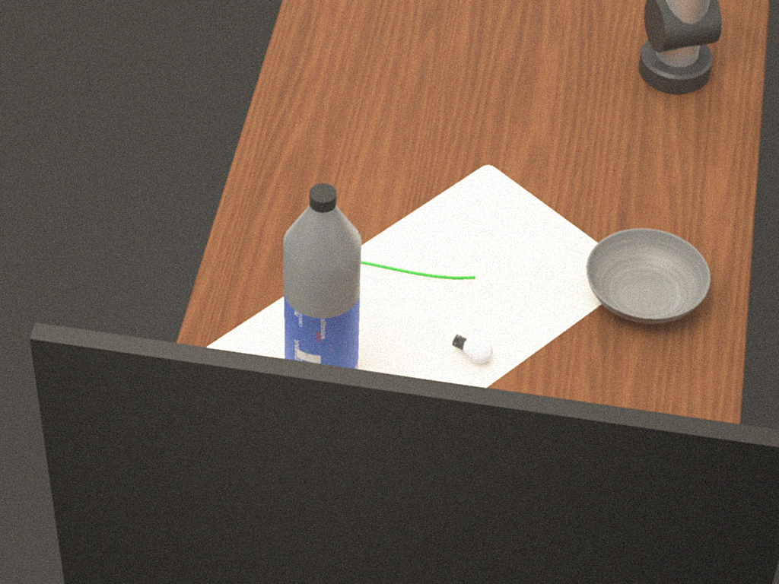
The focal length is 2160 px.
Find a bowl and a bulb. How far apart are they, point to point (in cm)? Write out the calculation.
Bowl: at (647, 275), depth ≈ 271.1 cm
Bulb: at (474, 347), depth ≈ 259.0 cm
Difference across the image ≈ 23.9 cm
Depth difference = 271.1 - 259.0 = 12.1 cm
Straight-line distance = sqrt(difference across the image^2 + depth difference^2) = sqrt(23.9^2 + 12.1^2) = 26.8 cm
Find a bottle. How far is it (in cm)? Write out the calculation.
Position in the image: (322, 284)
Edges: (284, 276), (360, 276)
Size in the image = 360 - 284 = 76 px
Real size ≈ 8.5 cm
Distance from the camera = focal length * real size / size in the image = 2160 * 8.5 / 76 = 241.6 cm
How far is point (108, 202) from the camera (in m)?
3.651
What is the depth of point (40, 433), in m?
3.309
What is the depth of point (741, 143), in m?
2.887
